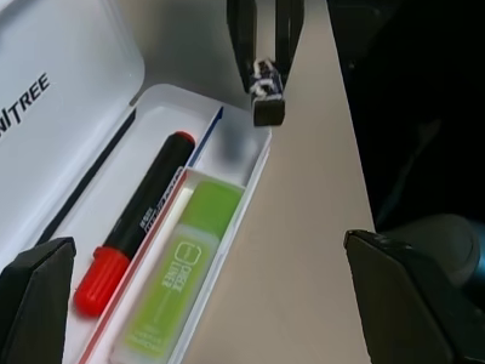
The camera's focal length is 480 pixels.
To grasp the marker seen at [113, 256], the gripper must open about 17 millimeters.
